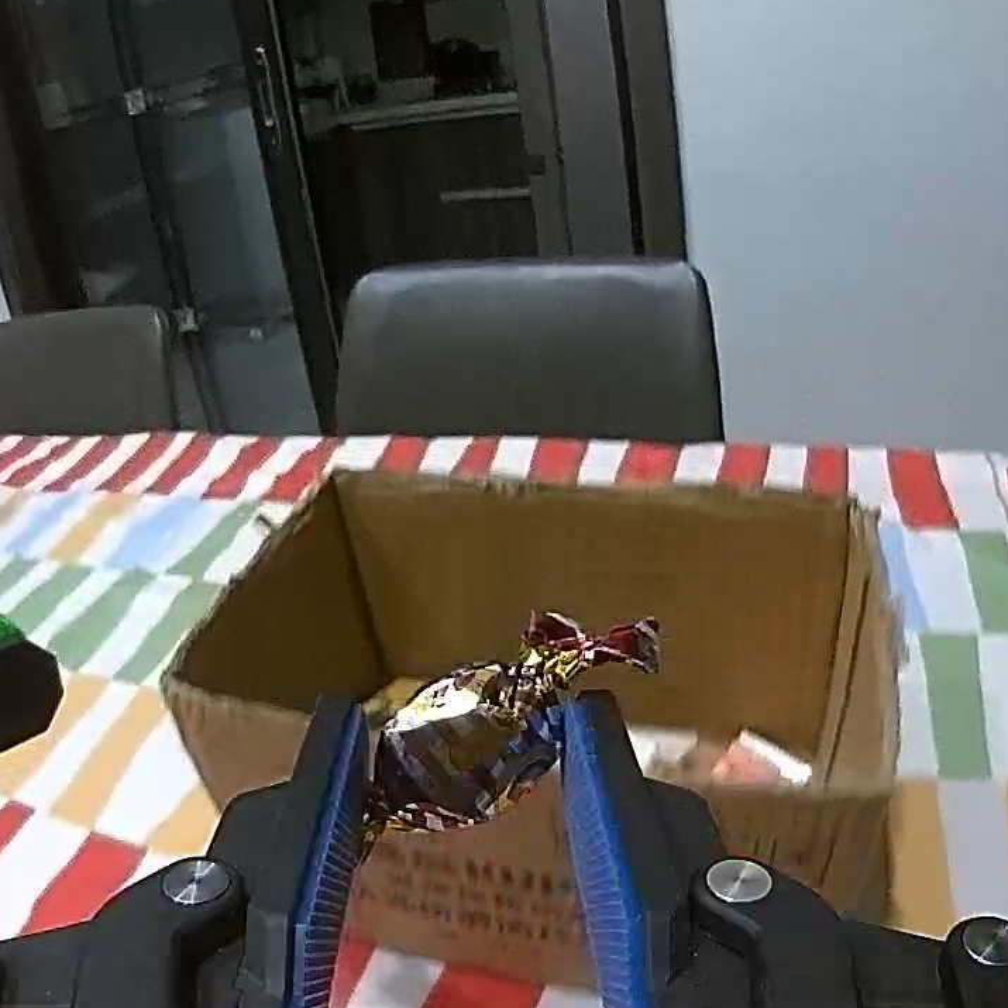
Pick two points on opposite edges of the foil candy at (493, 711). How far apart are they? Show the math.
Physical size ≈ 1.9 cm
Endpoints: (465, 667), (537, 779)
Size in the image = sqrt((537 - 465)^2 + (779 - 667)^2) = 133 px
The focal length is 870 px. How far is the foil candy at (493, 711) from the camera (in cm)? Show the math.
Distance from the camera = focal length * physical size / size in the image = 870 * 1.9 / 133 = 12.4 cm
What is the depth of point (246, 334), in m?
1.897
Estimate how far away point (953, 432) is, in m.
1.342
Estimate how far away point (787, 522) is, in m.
0.326
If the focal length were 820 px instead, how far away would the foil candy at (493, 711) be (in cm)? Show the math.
Distance from the camera = focal length * physical size / size in the image = 820 * 1.9 / 133 = 11.7 cm
